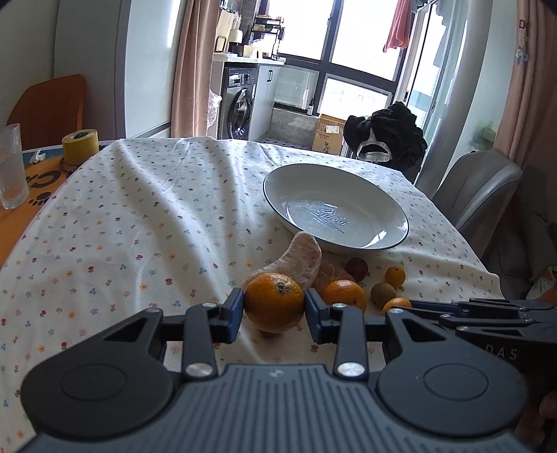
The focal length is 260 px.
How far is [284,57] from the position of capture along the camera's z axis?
95.11 inches

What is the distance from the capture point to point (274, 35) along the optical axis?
2.190 meters

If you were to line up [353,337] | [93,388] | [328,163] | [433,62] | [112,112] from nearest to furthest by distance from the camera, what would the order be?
[93,388]
[353,337]
[328,163]
[112,112]
[433,62]

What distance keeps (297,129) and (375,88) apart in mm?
1024

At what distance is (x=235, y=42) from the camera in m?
1.737

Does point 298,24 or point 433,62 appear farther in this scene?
point 298,24

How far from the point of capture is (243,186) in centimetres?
39.9

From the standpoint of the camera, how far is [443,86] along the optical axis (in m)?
1.152

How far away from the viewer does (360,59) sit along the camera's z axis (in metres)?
2.220

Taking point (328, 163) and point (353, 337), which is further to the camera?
point (328, 163)

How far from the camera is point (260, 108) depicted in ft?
7.629

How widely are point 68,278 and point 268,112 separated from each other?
2775 mm

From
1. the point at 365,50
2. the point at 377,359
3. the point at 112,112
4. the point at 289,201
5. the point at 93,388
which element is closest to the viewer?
the point at 93,388

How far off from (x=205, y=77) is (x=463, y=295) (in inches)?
54.22

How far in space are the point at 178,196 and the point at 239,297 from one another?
26.9cm

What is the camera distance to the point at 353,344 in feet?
0.233

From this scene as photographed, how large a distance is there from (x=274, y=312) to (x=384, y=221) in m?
0.291

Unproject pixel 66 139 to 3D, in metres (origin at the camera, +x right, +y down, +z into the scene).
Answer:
(-0.417, -0.185, 0.366)

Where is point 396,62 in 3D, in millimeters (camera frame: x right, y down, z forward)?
(1296, -1821, 2103)

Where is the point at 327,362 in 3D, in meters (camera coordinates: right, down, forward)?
(0.045, 0.111, 0.198)

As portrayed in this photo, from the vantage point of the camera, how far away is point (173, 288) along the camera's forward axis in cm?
23.0

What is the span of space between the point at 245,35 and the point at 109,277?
2.993 metres

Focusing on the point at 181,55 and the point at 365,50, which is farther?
the point at 365,50
